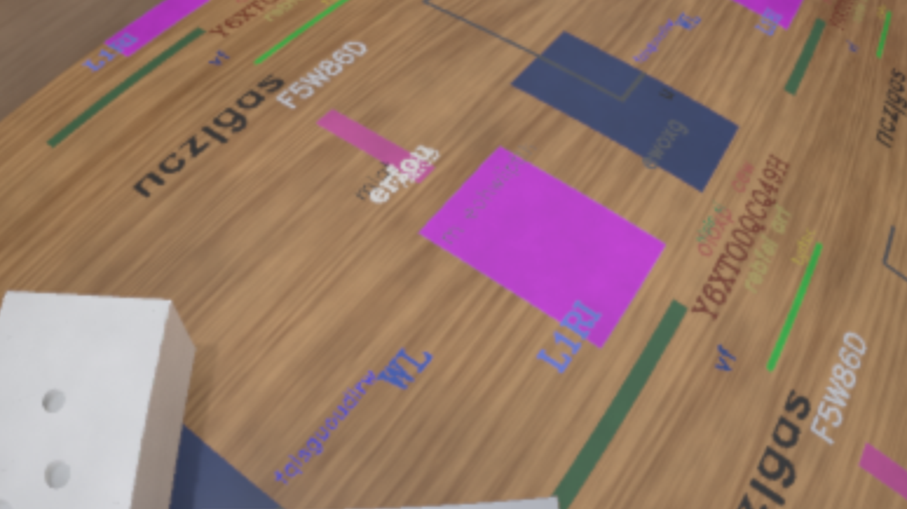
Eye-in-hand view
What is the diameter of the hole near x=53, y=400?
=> 12 millimeters
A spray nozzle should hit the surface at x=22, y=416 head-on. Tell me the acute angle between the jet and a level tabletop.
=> 90 deg
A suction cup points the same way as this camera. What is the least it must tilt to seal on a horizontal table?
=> 35 deg
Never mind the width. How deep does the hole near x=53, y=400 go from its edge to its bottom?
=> 5 millimeters
